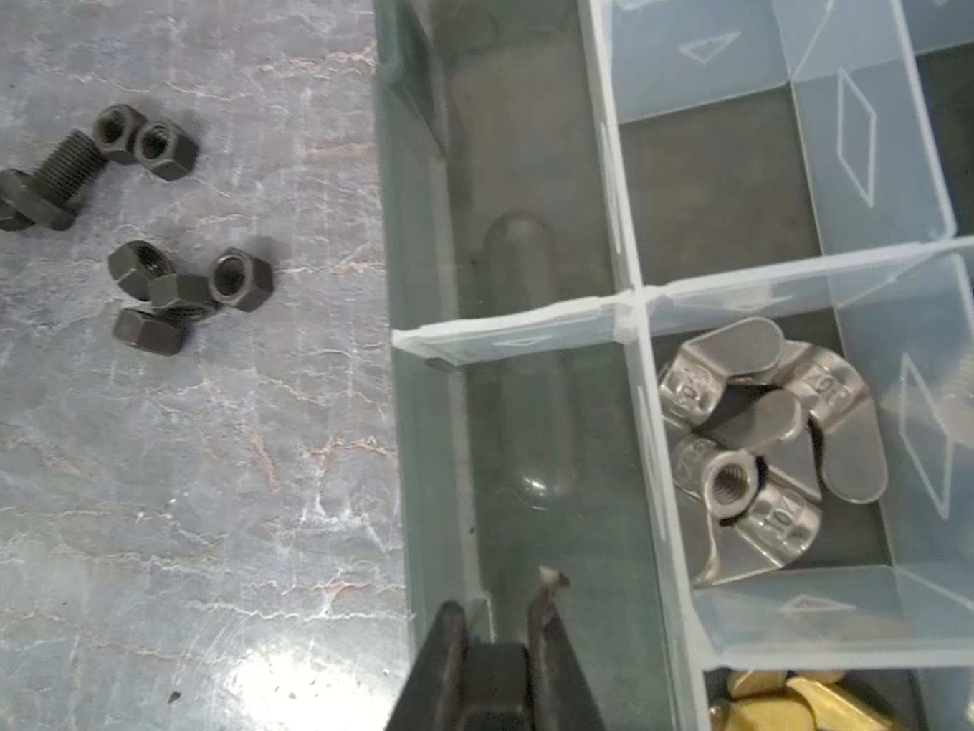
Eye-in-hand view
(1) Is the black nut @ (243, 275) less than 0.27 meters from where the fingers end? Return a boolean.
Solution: true
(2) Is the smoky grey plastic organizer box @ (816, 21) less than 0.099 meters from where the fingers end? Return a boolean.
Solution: false
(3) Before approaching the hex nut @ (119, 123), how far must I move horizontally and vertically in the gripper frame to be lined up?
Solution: left by 0.165 meters, then up by 0.075 meters
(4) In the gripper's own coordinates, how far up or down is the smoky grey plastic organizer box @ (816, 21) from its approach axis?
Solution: up by 0.104 meters
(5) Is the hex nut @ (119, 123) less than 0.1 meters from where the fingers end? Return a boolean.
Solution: false
